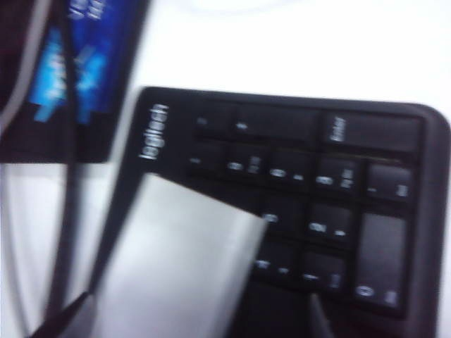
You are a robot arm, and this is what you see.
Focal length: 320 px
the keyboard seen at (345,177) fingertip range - 2.8 inches.
